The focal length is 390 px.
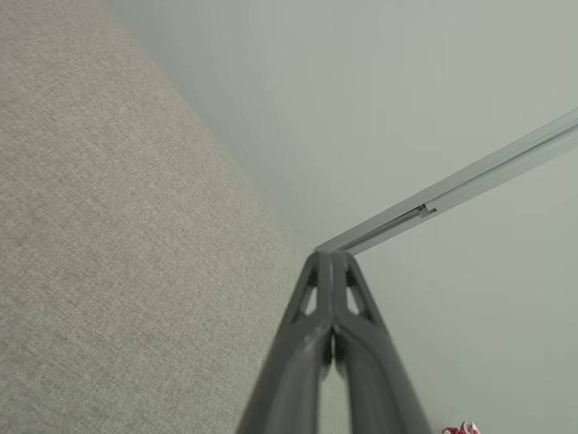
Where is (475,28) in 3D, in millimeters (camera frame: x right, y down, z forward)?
(299, -305, 605)

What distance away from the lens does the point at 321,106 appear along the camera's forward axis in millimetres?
688

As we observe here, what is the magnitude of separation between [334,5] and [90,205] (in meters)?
0.531

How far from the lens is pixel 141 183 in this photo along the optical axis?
0.278 metres

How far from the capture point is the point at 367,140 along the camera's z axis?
0.708 metres

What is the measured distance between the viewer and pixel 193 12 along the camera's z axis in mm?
639

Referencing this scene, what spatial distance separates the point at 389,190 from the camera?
0.753 metres

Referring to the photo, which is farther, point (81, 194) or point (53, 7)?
point (53, 7)

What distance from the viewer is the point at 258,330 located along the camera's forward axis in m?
0.294

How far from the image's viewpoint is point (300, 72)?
66.5 cm

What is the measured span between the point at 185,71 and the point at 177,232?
483 millimetres

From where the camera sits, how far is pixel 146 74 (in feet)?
1.243

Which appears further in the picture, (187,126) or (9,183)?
(187,126)

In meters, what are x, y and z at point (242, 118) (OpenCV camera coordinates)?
(-0.079, -0.173, 0.710)

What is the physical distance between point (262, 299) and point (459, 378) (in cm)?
90.2

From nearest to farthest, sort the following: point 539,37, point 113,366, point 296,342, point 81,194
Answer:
point 296,342
point 113,366
point 81,194
point 539,37

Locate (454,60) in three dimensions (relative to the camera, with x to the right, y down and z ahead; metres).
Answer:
(0.275, -0.261, 0.631)

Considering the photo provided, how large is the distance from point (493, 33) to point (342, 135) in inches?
11.71

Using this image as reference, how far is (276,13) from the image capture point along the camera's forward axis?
628 millimetres

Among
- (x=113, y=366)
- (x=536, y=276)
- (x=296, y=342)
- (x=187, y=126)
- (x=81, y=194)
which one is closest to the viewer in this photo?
(x=296, y=342)

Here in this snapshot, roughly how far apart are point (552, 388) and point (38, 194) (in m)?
1.249

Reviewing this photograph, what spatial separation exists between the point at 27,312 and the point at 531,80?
75.0cm

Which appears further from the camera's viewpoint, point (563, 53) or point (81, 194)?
point (563, 53)
